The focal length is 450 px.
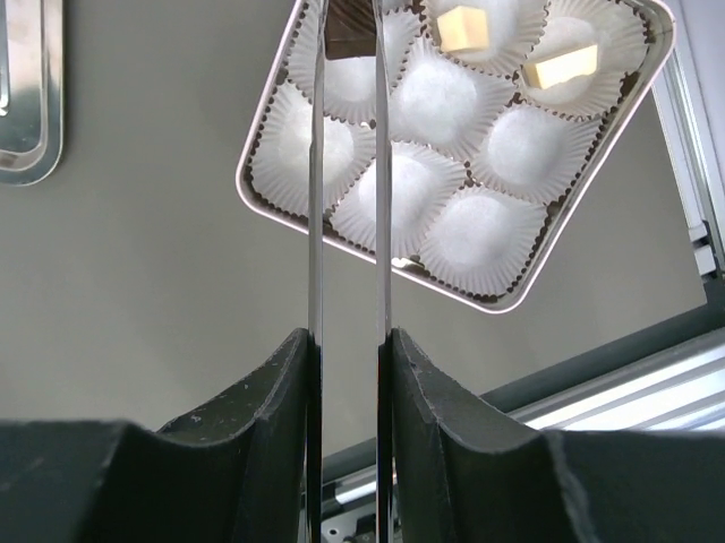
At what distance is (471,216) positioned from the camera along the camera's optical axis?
0.293 metres

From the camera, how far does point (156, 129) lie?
288 millimetres

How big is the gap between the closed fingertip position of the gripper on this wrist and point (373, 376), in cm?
20.4

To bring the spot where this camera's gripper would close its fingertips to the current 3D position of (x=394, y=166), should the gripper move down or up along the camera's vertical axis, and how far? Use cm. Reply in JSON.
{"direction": "up", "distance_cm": 8.8}

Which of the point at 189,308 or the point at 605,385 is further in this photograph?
the point at 605,385

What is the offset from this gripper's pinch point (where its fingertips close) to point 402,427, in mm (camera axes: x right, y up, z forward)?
(13, -15, -48)

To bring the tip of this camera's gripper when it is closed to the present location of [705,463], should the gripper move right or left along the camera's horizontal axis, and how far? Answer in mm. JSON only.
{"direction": "right", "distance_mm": 29}

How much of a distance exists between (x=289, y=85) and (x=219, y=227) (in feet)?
0.366

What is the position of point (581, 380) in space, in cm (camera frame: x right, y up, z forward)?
(18.0, -8.7, 36.2)

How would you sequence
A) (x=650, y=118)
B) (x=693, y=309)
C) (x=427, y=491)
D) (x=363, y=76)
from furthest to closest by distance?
(x=693, y=309) → (x=650, y=118) → (x=363, y=76) → (x=427, y=491)

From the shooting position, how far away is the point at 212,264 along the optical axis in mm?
316

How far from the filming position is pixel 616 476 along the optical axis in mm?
31

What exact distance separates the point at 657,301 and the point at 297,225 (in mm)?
269

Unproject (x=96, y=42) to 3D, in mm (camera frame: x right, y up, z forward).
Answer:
(-165, 145, 272)

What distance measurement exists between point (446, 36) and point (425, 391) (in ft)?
0.714

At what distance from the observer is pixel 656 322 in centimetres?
33.0

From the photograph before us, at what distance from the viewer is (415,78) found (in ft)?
0.823

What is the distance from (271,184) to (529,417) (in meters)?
0.272

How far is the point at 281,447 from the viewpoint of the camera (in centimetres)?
7.6

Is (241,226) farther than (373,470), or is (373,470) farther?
(373,470)

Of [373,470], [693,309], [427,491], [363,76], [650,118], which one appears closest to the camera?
[427,491]

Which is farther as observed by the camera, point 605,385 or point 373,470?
point 373,470

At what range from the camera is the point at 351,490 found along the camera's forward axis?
0.383 metres

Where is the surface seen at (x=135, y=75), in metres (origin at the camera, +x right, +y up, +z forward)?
(-0.144, 0.127, 0.278)

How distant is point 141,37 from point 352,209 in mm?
170

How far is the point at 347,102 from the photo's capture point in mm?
261

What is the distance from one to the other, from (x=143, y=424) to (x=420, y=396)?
13.61 inches
